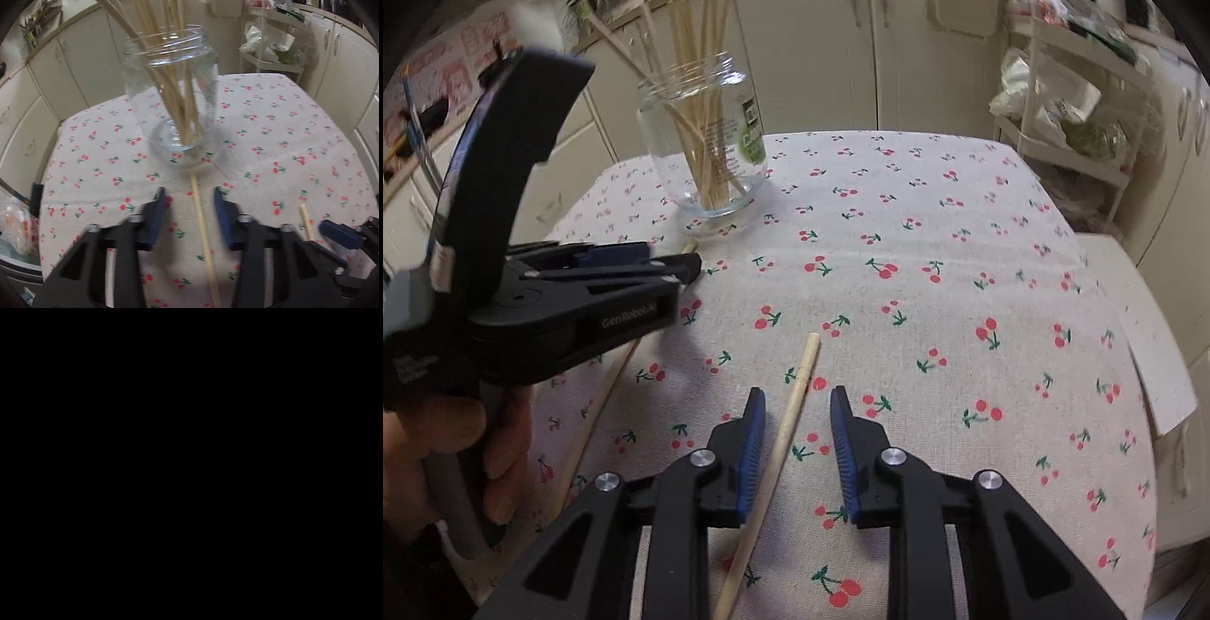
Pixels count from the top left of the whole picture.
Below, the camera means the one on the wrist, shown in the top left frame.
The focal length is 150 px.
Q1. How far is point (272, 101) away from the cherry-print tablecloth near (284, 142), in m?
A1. Straight line: 0.090 meters.

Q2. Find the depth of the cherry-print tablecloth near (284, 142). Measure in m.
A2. It's 0.153 meters away.

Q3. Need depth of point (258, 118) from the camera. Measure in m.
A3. About 0.180 meters from the camera.

